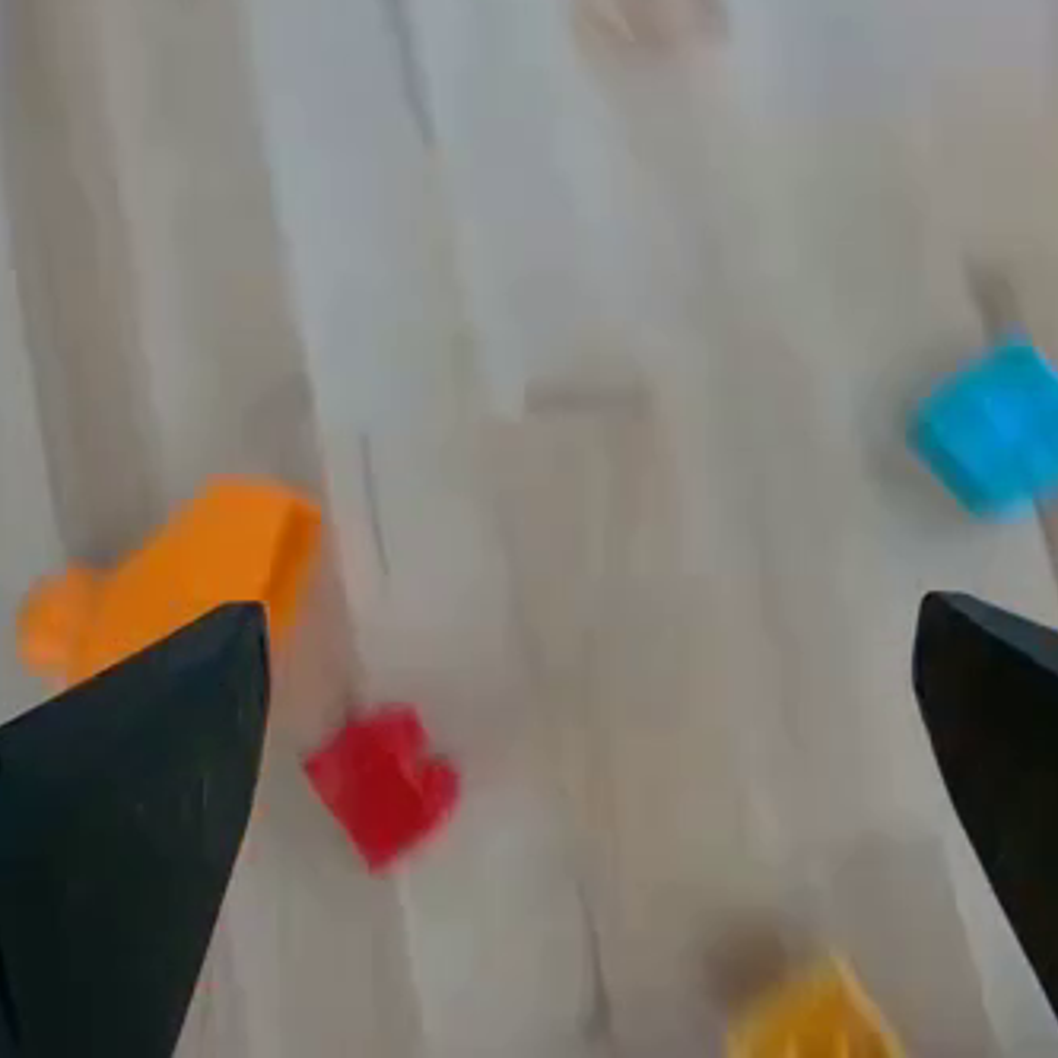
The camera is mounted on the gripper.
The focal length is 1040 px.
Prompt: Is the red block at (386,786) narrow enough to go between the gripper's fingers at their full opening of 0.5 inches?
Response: no

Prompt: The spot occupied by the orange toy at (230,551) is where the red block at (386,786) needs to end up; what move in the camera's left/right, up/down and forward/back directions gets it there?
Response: 1.5 inches to the left, 2.1 inches up, 0.4 inches forward

